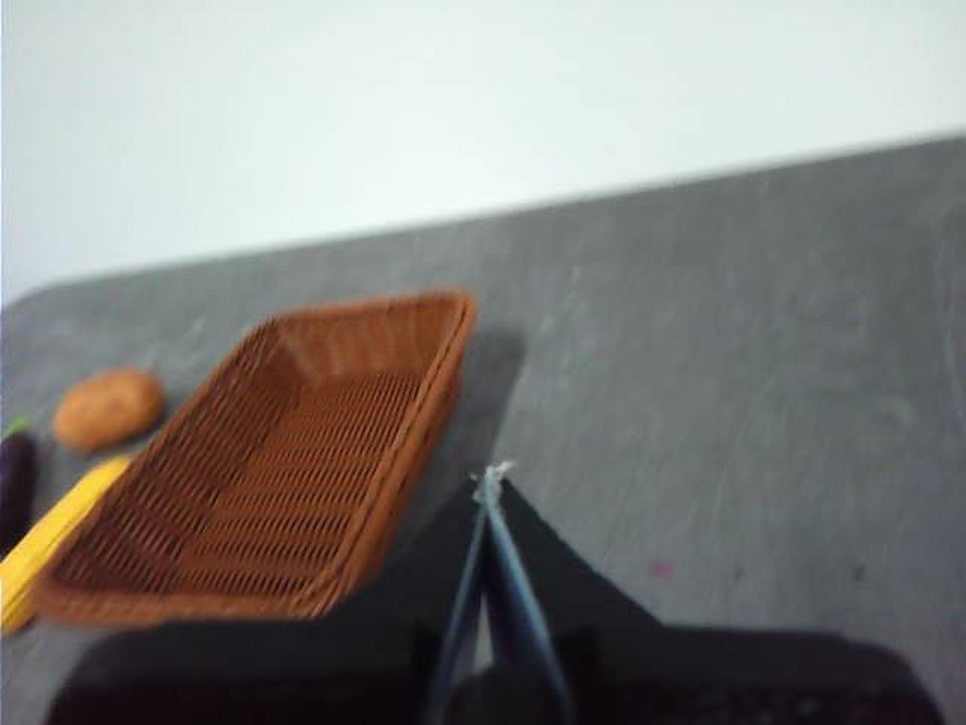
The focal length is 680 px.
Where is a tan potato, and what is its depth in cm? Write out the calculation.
Position in the image: (115, 404)
Edges: (96, 377), (119, 441)
Span in pixels = sqrt((119 - 96)^2 + (441 - 377)^2) = 68 px
True span ≈ 5.5 cm
Depth = focal length * true span / span in pixels = 680 * 5.5 / 68 = 55.0 cm
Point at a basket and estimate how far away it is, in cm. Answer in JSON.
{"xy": [260, 506], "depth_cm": 44.3}
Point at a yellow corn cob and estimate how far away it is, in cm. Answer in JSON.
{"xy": [27, 558], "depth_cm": 42.1}
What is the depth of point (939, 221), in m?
0.530
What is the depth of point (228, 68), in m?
0.758
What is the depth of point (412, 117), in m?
0.748
